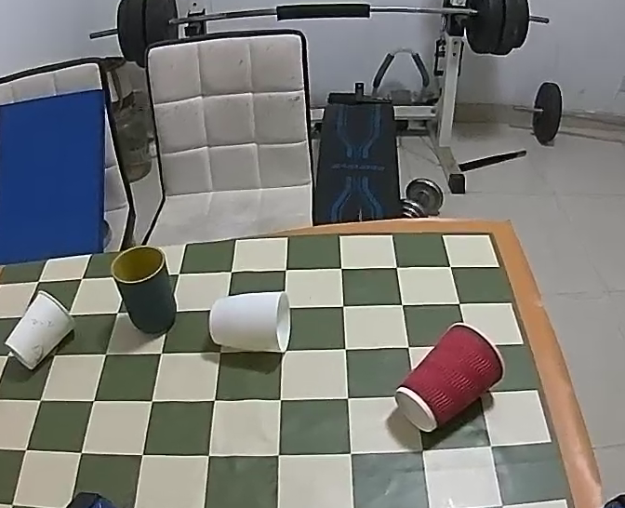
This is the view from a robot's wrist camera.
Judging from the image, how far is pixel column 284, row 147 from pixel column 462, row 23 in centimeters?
108 centimetres
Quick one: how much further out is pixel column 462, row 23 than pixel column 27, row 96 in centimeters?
75 centimetres behind.
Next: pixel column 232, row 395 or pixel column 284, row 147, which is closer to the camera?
That would be pixel column 232, row 395.
